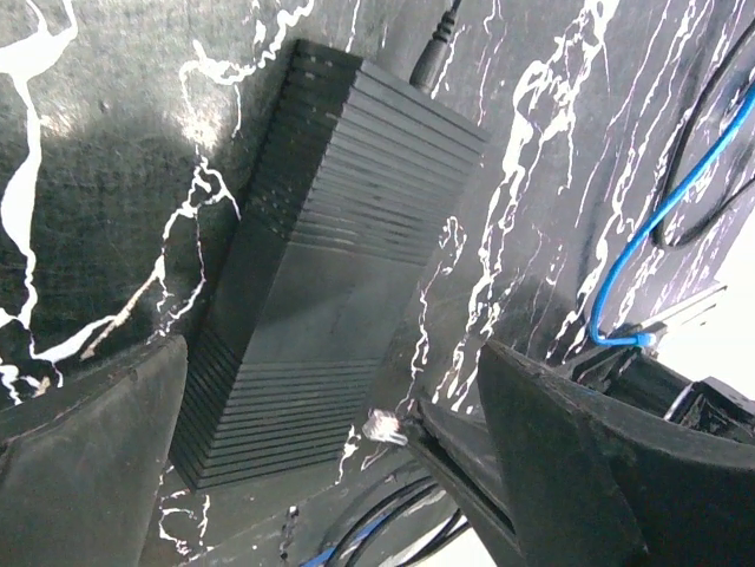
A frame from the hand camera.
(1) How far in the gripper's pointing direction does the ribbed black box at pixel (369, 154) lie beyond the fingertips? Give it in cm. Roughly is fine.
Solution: 4 cm
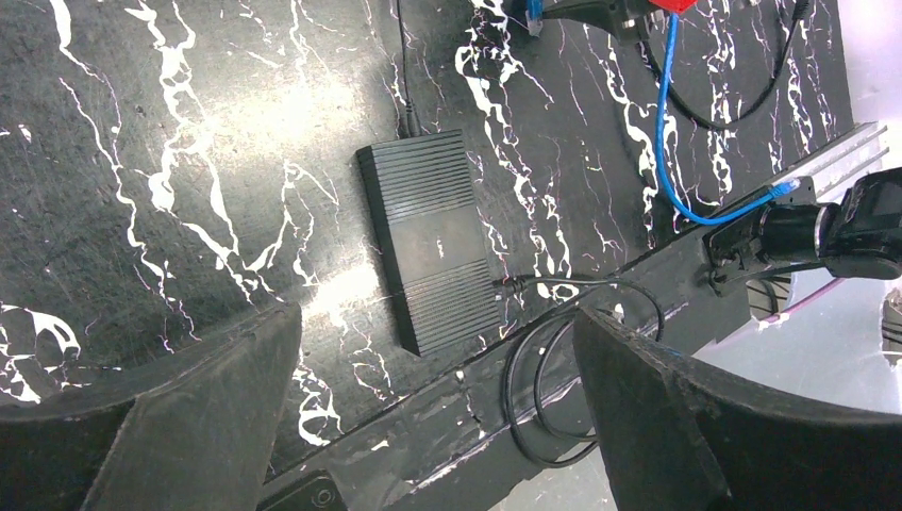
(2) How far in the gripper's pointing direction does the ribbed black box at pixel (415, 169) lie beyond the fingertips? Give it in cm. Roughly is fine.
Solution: 15 cm
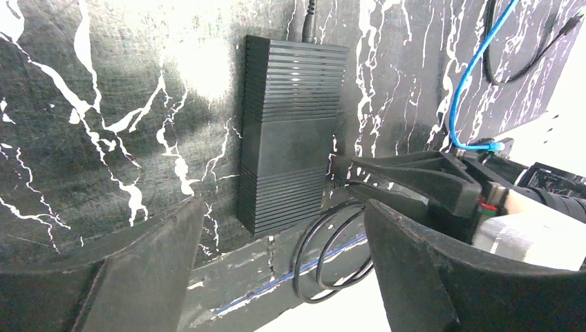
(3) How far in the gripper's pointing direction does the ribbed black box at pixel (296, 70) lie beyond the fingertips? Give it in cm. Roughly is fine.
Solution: 9 cm
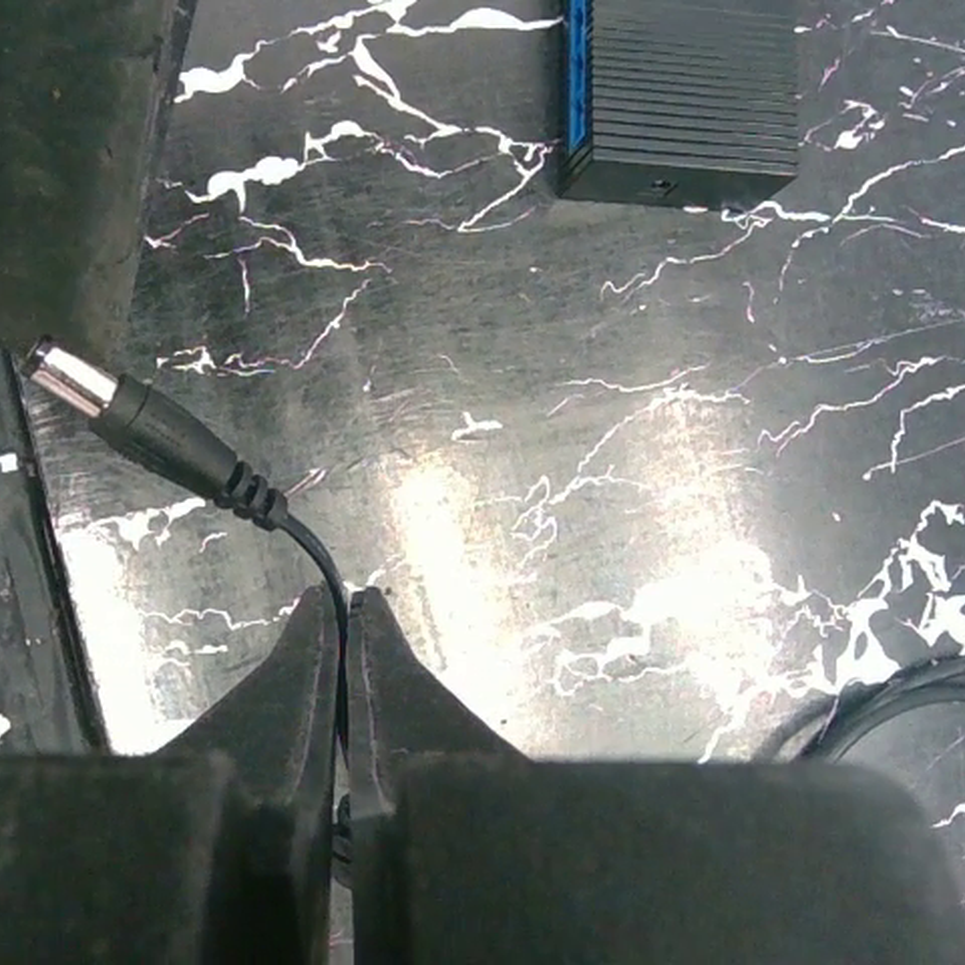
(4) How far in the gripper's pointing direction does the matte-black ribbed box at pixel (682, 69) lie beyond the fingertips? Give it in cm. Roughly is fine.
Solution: 18 cm
